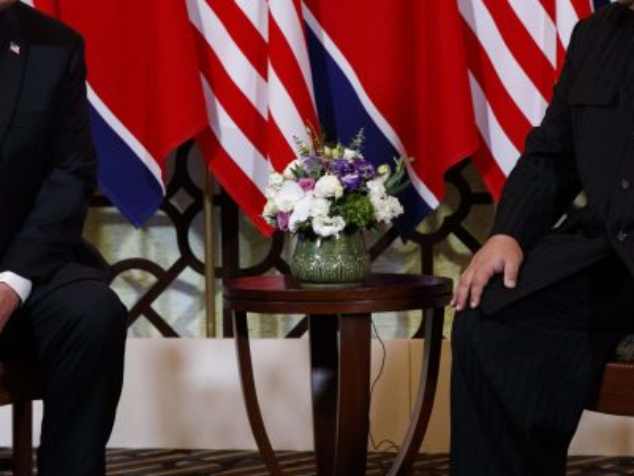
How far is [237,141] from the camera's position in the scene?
4.10 m

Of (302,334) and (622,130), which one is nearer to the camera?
(622,130)

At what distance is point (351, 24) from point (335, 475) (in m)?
1.32

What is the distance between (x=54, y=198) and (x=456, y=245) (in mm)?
1723

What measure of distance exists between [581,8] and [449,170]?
2.21 feet

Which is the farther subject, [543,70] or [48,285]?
[543,70]

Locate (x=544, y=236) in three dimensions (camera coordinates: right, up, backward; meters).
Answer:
(0.44, 0.00, -2.94)

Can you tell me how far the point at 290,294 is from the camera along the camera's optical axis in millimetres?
3230

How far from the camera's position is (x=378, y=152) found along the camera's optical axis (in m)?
4.05

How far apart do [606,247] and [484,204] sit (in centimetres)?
164

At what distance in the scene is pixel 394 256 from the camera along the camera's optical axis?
4.50 metres

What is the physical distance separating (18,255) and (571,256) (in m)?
1.03

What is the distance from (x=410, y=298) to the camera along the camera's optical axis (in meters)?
3.27

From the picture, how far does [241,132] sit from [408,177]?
46 centimetres

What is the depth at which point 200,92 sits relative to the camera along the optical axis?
4057mm

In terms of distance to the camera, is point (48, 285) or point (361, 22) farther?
point (361, 22)

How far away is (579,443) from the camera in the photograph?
13.7 feet

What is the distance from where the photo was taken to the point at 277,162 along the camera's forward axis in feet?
13.1

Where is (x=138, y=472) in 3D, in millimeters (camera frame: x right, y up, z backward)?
(-468, -613, -4042)

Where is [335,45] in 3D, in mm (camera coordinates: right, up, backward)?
(51, 514, -4089)

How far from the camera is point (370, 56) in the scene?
4059 millimetres
